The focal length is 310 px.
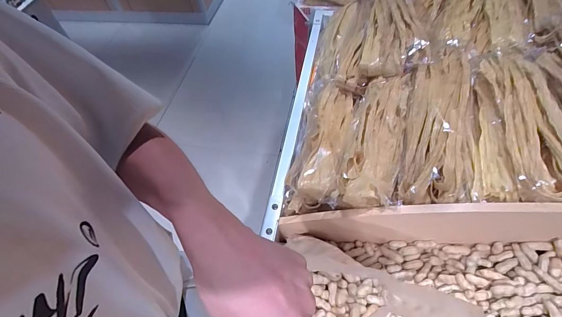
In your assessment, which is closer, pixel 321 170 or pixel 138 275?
pixel 138 275

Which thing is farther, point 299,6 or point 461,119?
point 299,6

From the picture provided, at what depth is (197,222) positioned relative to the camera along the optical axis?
0.240m

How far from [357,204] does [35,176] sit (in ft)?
1.440

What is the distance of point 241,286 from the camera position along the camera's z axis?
215 mm

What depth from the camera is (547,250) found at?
0.476 m

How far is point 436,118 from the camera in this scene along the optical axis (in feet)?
1.820

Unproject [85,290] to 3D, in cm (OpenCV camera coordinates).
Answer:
(-12.6, 8.5, 20.1)

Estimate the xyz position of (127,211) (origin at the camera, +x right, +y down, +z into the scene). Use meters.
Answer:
(-0.133, 0.046, 0.269)

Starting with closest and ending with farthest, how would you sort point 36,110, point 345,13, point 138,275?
1. point 36,110
2. point 138,275
3. point 345,13

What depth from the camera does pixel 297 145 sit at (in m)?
0.702

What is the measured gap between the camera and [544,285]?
0.453 meters

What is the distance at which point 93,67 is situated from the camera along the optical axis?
26.4 cm

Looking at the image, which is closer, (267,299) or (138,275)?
(267,299)

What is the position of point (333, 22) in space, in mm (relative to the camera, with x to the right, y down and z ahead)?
(160, -411, 939)

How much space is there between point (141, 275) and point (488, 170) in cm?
53.7

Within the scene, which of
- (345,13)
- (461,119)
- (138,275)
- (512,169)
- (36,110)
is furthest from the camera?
(345,13)

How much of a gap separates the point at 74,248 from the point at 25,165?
55 mm

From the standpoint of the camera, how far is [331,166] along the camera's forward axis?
57.3cm

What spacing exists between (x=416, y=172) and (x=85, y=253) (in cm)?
48.1

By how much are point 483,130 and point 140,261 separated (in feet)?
1.967

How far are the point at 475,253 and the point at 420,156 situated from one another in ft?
0.598

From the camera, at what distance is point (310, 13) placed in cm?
110.9
